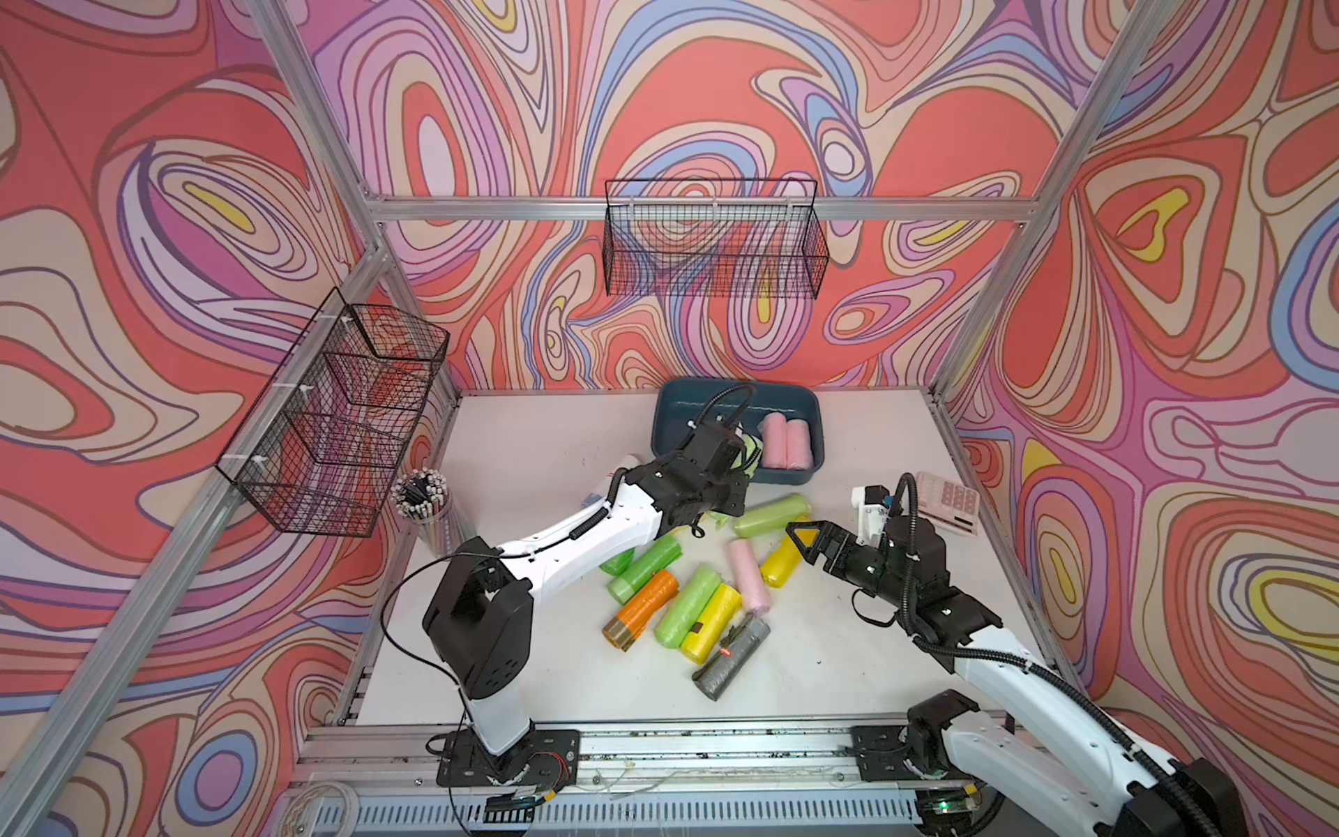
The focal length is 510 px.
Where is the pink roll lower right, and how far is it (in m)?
(798, 452), 1.066 m
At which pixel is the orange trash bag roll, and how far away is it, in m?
(661, 589), 0.877 m
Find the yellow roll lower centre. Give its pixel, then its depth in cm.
(700, 646), 82.2 cm
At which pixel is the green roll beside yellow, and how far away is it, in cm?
(697, 593), 86.8 cm
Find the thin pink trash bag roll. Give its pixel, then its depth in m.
(745, 563), 0.905 m
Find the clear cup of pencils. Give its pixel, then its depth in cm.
(423, 494), 87.1 cm
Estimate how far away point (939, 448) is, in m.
1.13
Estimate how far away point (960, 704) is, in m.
0.66
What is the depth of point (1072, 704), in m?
0.48
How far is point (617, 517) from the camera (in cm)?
55.2
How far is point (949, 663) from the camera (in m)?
0.58
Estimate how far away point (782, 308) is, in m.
1.10
